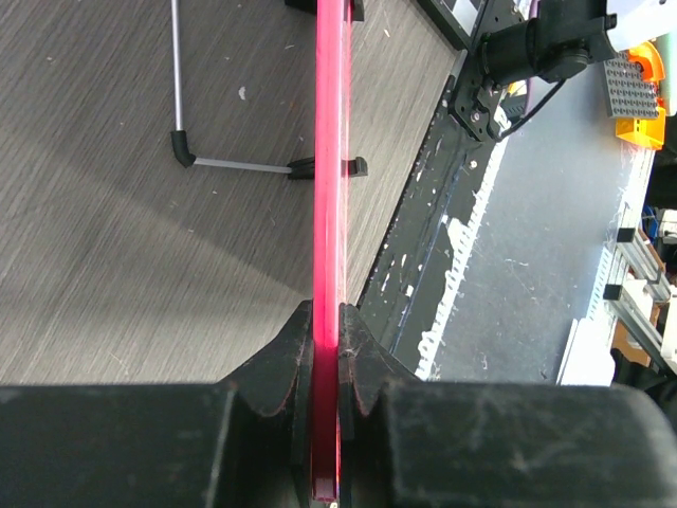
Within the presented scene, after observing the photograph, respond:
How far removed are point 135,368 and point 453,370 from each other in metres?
0.356

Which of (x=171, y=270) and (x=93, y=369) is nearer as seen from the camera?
(x=93, y=369)

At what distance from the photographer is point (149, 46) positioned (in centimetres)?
31.3

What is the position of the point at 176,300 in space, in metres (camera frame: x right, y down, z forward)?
(-0.117, 0.033, 0.328)

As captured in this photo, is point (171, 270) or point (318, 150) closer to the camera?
point (318, 150)

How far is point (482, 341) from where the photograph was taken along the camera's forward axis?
56.9 cm

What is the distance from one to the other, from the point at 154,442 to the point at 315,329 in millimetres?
75

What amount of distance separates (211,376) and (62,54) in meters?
0.239

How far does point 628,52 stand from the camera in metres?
0.758

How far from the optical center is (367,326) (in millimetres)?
448

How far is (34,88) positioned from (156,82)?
0.245 feet

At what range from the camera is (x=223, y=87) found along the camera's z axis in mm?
349

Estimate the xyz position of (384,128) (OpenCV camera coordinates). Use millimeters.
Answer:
(46, -125, 458)

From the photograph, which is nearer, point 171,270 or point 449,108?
point 171,270

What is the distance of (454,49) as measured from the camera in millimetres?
526

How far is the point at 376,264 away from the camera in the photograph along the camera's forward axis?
0.456m

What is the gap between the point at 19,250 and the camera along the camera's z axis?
0.268 metres

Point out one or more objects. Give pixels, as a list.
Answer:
- wire stand (249,166)
